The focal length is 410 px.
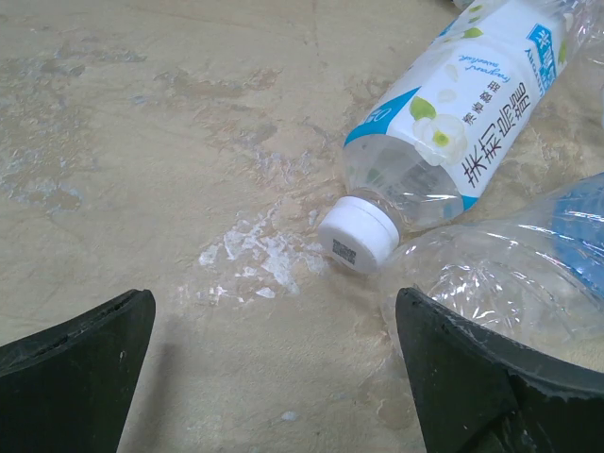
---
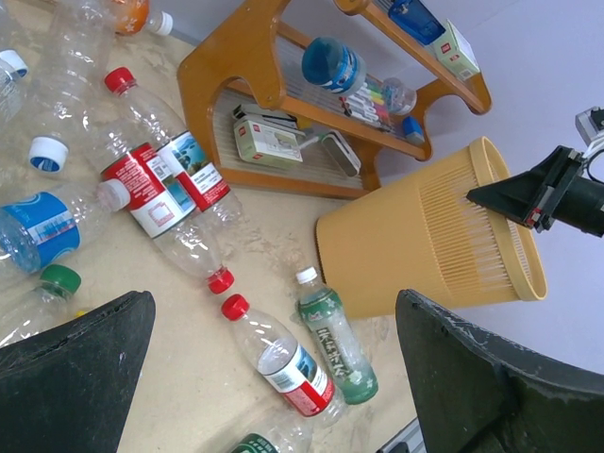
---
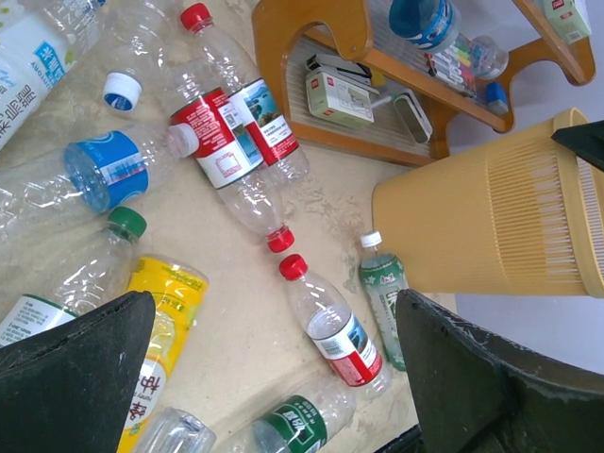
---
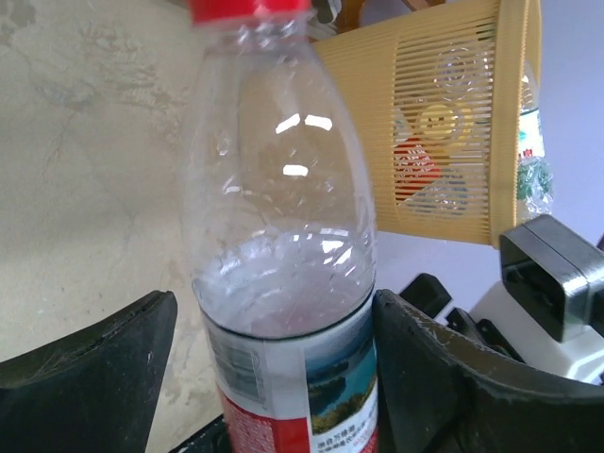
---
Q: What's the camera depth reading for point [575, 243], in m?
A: Around 0.169 meters.
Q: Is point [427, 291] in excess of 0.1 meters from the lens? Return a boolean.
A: True
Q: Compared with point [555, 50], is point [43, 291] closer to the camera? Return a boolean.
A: True
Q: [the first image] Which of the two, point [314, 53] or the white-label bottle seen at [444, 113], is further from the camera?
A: Point [314, 53] is further away.
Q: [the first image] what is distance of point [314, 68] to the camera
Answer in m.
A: 0.257 meters from the camera.
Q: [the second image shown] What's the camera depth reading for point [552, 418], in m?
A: Point [552, 418] sits about 0.061 meters away.
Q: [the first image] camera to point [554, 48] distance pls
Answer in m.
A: The depth is 0.199 meters.
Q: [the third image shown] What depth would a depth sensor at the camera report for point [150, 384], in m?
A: 0.318 meters or so.
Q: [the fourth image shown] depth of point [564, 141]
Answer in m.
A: Somewhere near 0.593 meters.
